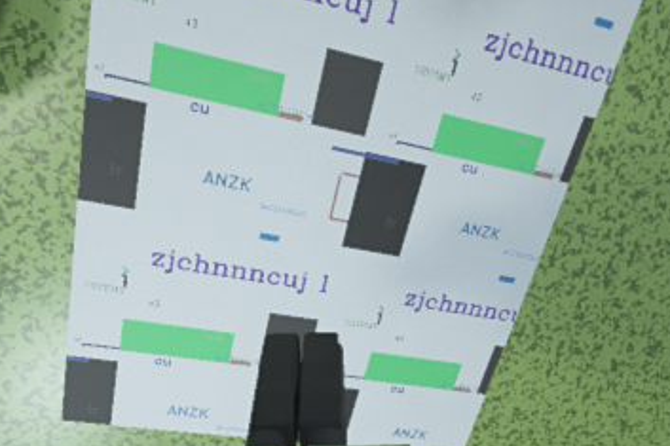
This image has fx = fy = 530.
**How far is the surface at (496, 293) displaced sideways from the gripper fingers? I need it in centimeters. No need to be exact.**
The sideways correction needed to align the end effector with the surface at (496, 293) is 9 cm right.

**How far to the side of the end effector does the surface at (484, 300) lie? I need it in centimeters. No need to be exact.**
Measured sideways from the fingers, the position of the surface at (484, 300) is 8 cm right.

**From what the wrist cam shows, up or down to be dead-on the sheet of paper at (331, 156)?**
In the wrist camera image, pointing straight at the sheet of paper requires the gripper to move up.

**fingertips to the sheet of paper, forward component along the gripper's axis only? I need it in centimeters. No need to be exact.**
The axial distance from the jaws to the sheet of paper is 11 cm.

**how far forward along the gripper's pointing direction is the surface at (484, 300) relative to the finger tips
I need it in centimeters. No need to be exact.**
In the pointing direction, the distance still to close between the jaws and the surface at (484, 300) is 11 cm.

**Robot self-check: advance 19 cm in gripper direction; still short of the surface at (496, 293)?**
no

